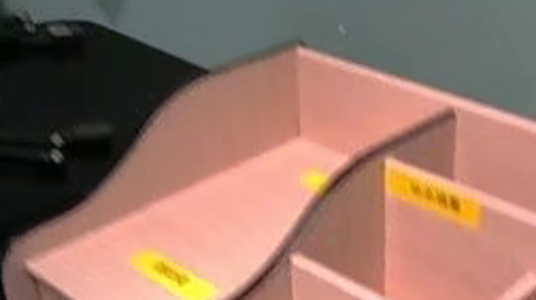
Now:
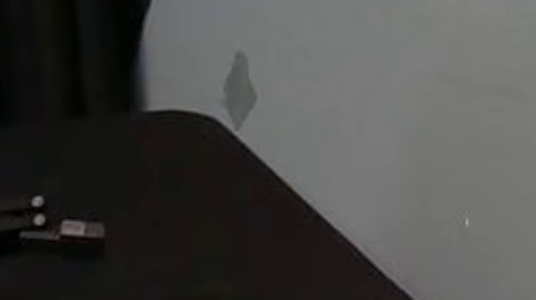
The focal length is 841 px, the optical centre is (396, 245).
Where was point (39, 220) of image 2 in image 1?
[30, 29]
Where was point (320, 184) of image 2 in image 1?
[205, 46]
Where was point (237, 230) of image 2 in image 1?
[146, 93]
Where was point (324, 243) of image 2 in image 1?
hidden
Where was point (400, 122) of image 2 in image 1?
out of view
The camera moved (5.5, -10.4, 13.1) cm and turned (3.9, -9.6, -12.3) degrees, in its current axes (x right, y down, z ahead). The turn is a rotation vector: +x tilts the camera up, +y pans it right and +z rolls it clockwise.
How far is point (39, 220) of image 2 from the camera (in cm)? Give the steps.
In image 1: (30, 29)
Lens distortion: small
Without the rotation = (30, 29) rotated by (-3.9, 9.6, 12.3) degrees = (235, 45)
Disparity in x = 235 - 39 = 196 px
Pixels from centre = 235 - 396 = -161 px
Depth = (focal length × move right - pixels from centre × move ahead) / disparity = (841 × 5.5 - (-161) × 13.1) / 196 = (4625.5 - (-2109.1)) / 196 = 6734.6 / 196 = 34.4 cm
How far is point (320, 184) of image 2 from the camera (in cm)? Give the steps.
In image 1: (205, 46)
Lens distortion: small
Without the rotation = (205, 46) rotated by (-3.9, 9.6, 12.3) degrees = (389, 89)
Disparity in y = 89 - 184 = -95 px
Pixels from centre = 89 - 245 = -156 px
Depth = (focal length × move down - pixels from centre × move ahead) / disparity = (841 × (-10.4) - (-156) × 13.1) / (-95) = (-8746.4 - (-2043.6)) / (-95) = -6702.8 / (-95) = 70.6 cm
